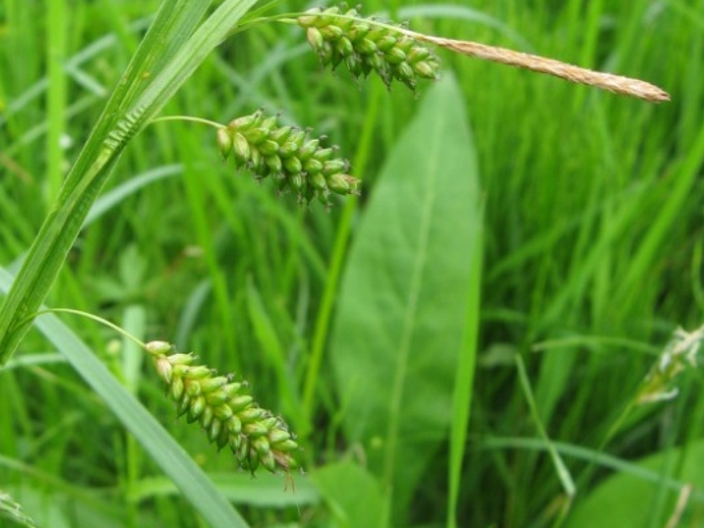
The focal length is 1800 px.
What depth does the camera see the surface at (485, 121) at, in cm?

46.9 centimeters

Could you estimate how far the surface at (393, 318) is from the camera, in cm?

43.6 centimeters

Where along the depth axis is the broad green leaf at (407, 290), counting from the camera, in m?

0.438 meters

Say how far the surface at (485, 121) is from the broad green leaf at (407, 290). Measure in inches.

2.2 inches

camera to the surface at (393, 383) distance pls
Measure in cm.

42.9 centimeters

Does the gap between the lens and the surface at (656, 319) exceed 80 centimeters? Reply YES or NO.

NO

